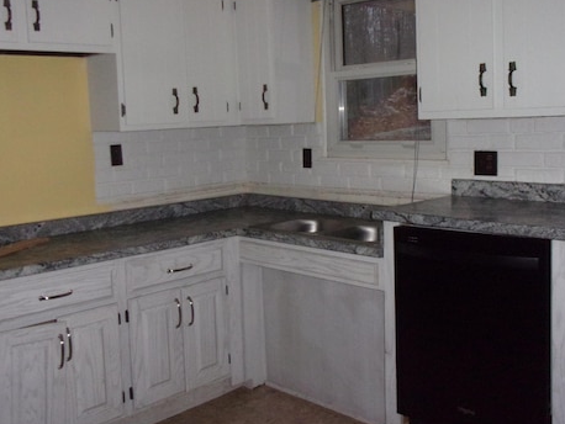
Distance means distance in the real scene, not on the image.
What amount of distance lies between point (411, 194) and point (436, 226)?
792 millimetres

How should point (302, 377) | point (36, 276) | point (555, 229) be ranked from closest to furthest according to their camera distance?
point (555, 229)
point (36, 276)
point (302, 377)

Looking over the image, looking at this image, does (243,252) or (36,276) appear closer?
(36,276)

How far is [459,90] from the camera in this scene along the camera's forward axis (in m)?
2.78

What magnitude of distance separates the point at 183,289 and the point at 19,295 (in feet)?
2.62

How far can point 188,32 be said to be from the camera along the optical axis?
11.4 feet

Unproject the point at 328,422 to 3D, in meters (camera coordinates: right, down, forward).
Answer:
(0.22, 0.99, 3.11)

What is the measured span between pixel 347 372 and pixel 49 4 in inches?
86.1

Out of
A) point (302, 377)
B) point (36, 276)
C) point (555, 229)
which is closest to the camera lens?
point (555, 229)

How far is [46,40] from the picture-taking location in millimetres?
2888

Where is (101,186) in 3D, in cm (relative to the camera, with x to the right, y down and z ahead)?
(-97, -14, 348)

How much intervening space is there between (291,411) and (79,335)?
1.11 metres

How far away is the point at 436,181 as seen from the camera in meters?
3.22

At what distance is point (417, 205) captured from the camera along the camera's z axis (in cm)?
286

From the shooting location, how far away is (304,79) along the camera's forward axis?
3696 mm

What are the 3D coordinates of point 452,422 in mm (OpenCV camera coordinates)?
(669, 828, 2617)

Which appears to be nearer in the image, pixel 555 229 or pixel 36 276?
pixel 555 229

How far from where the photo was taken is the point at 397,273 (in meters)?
2.72

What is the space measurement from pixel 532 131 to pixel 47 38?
86.7 inches

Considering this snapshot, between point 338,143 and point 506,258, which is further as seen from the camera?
point 338,143

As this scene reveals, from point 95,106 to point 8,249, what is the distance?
92cm

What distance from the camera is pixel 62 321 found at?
2.74 meters

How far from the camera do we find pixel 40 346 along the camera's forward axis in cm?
266
